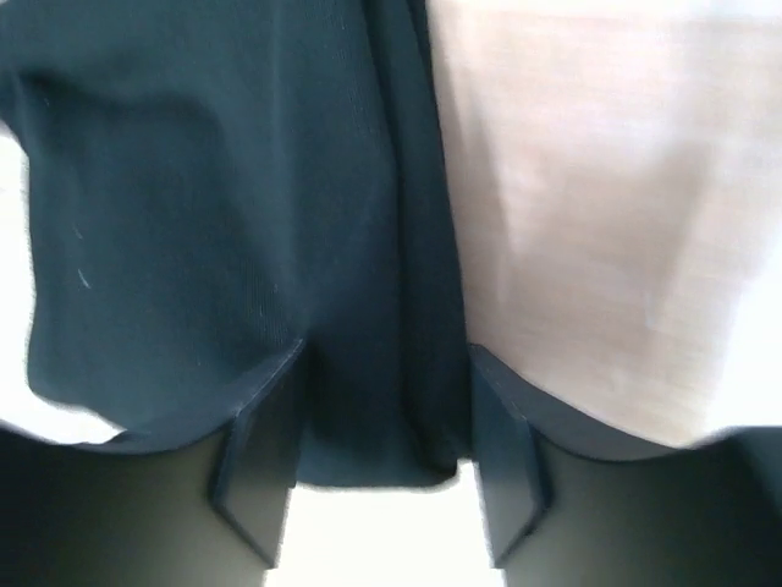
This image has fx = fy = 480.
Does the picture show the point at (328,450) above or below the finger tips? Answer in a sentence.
In the picture, the point at (328,450) is below the finger tips.
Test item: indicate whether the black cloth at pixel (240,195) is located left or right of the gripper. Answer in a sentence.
To grasp the black cloth at pixel (240,195), the jaws have to slide left.
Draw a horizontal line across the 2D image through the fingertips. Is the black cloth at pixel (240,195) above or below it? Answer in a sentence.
In the 2D image, the black cloth at pixel (240,195) is above the fingertips.
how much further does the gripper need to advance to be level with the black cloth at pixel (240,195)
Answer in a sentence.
Moving straight along its axis, the tool tip reaches the level of the black cloth at pixel (240,195) after 4.5 centimetres.
